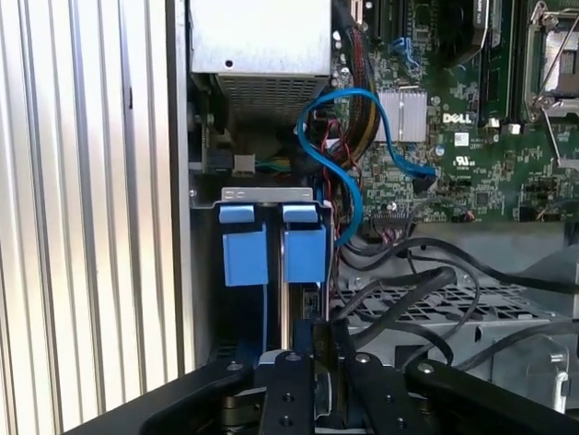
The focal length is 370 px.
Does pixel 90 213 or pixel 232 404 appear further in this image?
pixel 90 213

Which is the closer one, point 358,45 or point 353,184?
point 353,184

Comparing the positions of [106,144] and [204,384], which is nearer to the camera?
[204,384]

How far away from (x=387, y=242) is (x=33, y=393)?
1.144ft

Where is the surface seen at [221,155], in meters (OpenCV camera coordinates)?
(-0.035, -0.032, 0.190)

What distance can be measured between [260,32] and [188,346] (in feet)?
0.481

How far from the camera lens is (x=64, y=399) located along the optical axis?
331 millimetres

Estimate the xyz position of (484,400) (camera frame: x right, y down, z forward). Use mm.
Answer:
(46, 43, 84)

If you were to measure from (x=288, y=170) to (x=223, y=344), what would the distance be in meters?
0.136

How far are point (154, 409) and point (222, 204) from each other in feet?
0.353

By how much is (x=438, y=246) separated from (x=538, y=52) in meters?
0.193

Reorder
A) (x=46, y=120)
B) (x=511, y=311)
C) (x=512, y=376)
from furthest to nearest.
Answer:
(x=46, y=120)
(x=511, y=311)
(x=512, y=376)

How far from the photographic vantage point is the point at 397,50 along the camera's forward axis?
1.002ft

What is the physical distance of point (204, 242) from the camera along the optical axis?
0.635ft

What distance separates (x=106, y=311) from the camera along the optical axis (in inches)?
12.97

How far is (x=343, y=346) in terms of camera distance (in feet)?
0.400

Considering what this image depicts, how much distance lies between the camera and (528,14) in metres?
0.317

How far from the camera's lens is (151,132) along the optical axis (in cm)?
32.3

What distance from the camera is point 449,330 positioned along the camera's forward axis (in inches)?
9.95

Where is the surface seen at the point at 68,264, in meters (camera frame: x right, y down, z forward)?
(-0.197, 0.042, 0.322)

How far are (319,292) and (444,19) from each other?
0.243 m

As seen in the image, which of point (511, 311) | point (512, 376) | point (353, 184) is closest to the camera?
point (353, 184)

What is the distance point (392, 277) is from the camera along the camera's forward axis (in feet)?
1.112
